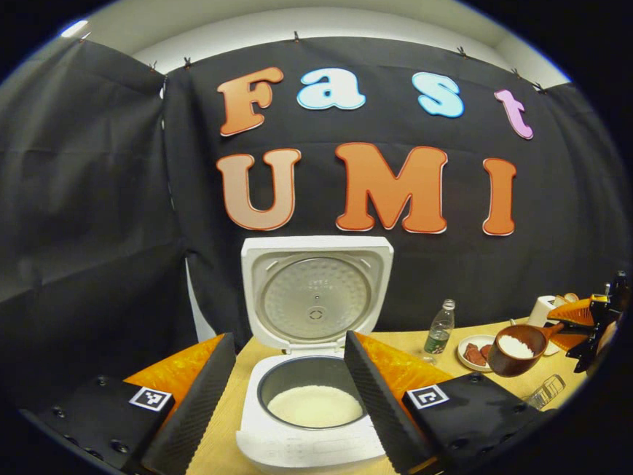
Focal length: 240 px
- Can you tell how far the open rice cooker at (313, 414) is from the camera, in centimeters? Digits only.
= 31.4
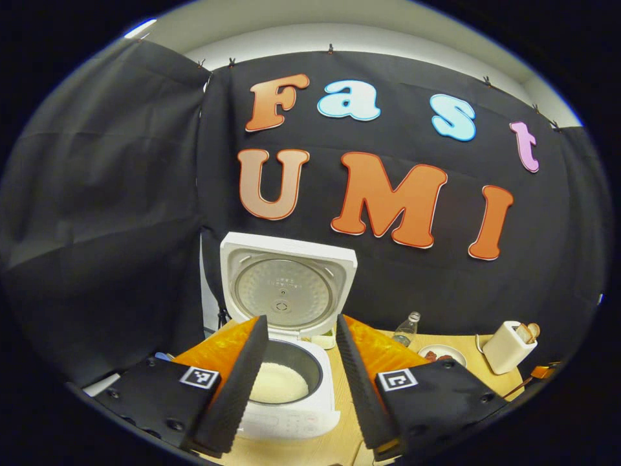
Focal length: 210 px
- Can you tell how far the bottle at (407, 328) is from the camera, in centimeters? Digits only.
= 44.6
